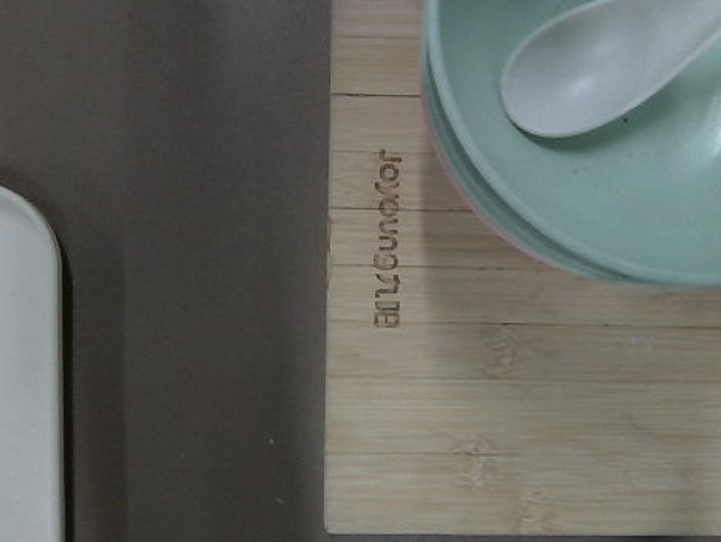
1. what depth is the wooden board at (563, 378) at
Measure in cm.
28.9 cm.
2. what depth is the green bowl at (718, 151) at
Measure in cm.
21.9 cm.
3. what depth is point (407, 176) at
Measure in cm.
28.6 cm.
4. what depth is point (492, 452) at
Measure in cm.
29.3 cm.
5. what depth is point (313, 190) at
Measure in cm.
29.6 cm.
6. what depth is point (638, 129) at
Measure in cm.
22.5 cm.
